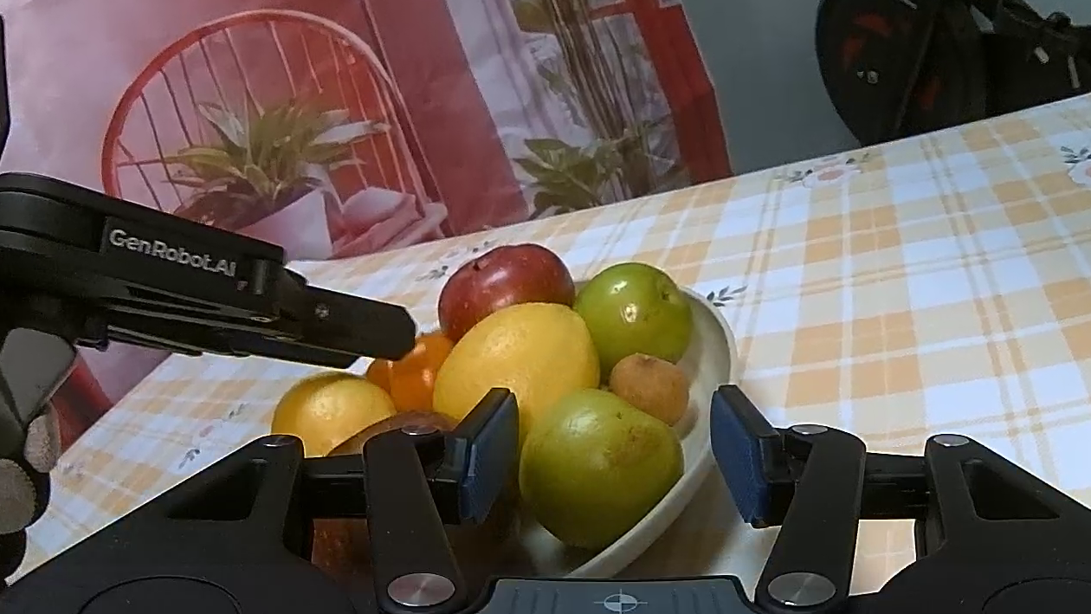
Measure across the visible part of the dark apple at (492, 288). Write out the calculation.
Physical size ~ 5.7 cm
Opposite edges: (438, 306), (566, 265)
Apparent size = sqrt((566 - 438)**2 + (306 - 265)**2) = 134 px
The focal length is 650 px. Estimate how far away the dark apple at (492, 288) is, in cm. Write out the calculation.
Depth = focal length * physical size / apparent size = 650 * 5.7 / 134 = 27.6 cm
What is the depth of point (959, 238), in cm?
26.5
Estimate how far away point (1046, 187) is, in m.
0.271
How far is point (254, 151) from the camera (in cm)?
69.2
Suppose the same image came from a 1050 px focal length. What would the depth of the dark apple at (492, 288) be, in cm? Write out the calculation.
Depth = focal length * physical size / apparent size = 1050 * 5.7 / 134 = 44.7 cm
